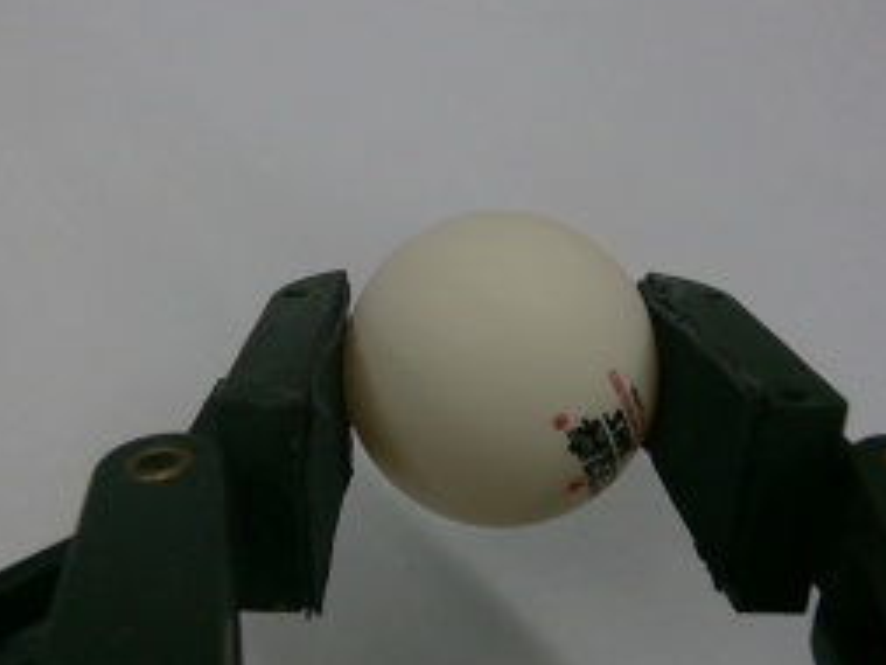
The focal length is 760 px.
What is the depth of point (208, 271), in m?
0.168
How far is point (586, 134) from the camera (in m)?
0.201
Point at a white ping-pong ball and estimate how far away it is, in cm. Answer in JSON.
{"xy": [499, 362], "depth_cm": 7.9}
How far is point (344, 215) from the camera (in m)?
0.179
